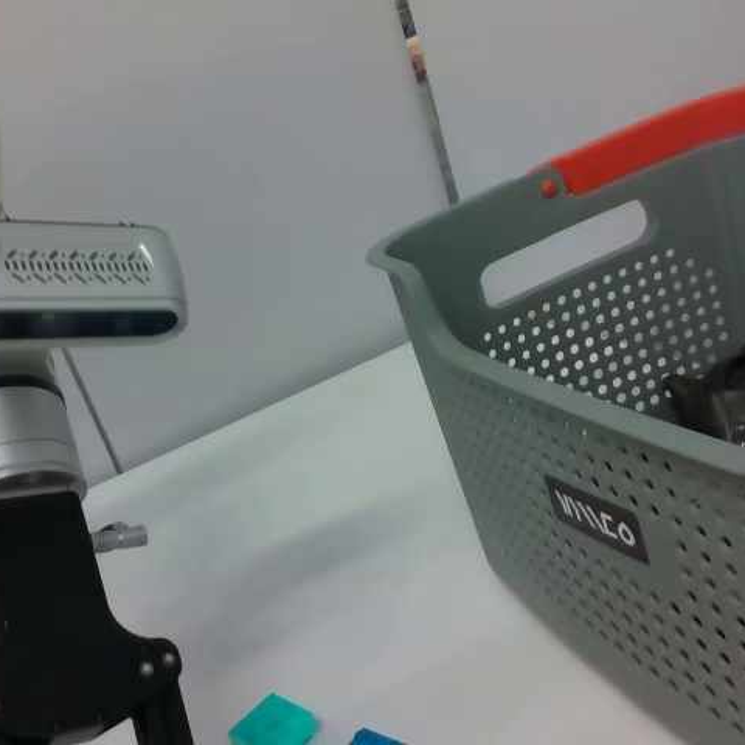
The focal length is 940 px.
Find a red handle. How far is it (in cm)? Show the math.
Position in the image: (720, 115)
Endpoints: (642, 121), (658, 162)
Span in the image = √((658 - 642)² + (162 - 121)²) = 44 px
Physical span ≈ 2.4 cm
Distance from the camera = focal length · physical span / span in the image = 940 · 2.4 / 44 = 51.3 cm
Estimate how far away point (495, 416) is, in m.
0.399
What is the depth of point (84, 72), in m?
0.796
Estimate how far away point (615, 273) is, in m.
0.534
